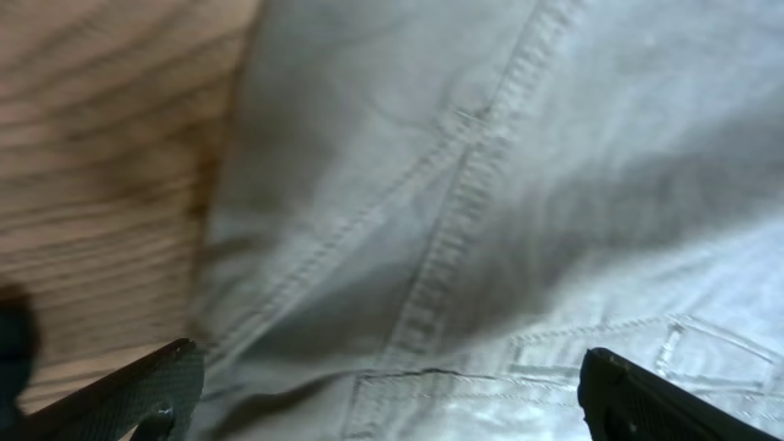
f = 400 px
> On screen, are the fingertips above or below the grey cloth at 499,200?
below
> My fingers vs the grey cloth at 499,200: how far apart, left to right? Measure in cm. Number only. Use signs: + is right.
3.9
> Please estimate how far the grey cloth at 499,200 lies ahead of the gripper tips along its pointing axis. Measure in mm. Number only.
61
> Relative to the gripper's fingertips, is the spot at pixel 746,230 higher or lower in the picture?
higher
